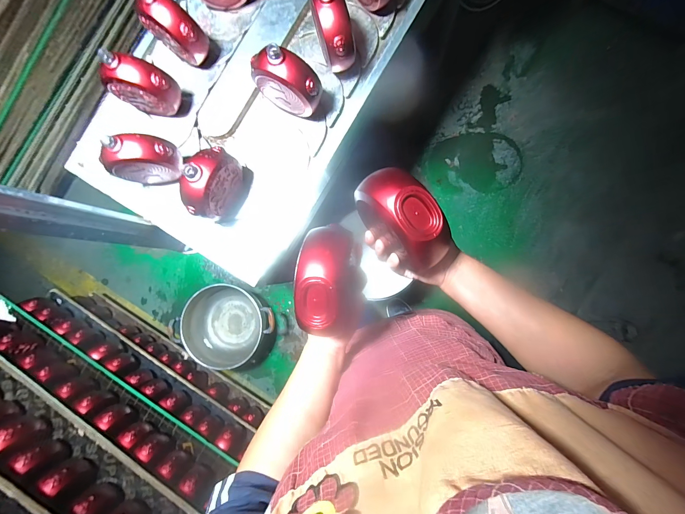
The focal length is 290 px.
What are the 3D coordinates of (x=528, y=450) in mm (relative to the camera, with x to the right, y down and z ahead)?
(98, 101, 152)

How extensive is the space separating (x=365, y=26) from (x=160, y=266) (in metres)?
1.236

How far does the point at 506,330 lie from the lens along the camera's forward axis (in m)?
0.349

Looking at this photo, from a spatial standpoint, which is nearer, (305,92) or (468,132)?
(305,92)

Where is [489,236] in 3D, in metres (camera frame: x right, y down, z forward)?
(0.611, -0.083, 1.209)

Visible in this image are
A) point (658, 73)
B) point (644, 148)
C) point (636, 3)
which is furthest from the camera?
point (644, 148)

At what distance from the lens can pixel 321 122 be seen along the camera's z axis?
0.630 m

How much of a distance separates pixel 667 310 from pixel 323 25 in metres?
1.642

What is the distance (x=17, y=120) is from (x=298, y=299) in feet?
4.798

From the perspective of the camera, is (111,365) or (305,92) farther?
(111,365)

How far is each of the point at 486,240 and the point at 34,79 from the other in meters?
1.815

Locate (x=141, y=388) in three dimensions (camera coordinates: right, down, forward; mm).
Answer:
(-637, 416, 919)

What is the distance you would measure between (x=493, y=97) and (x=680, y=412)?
4.541ft

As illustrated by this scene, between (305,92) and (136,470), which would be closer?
(305,92)

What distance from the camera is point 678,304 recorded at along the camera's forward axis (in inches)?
46.18

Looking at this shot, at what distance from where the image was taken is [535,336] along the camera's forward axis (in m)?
0.324

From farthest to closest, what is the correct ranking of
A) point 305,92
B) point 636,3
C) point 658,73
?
point 658,73, point 636,3, point 305,92

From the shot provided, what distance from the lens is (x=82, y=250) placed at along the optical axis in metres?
1.303

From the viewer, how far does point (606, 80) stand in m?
1.226

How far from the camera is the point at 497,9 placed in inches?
41.74

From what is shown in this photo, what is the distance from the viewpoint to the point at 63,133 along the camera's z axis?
3.916 ft

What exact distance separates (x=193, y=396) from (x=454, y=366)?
103.1 centimetres

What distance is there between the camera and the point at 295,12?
0.637 m
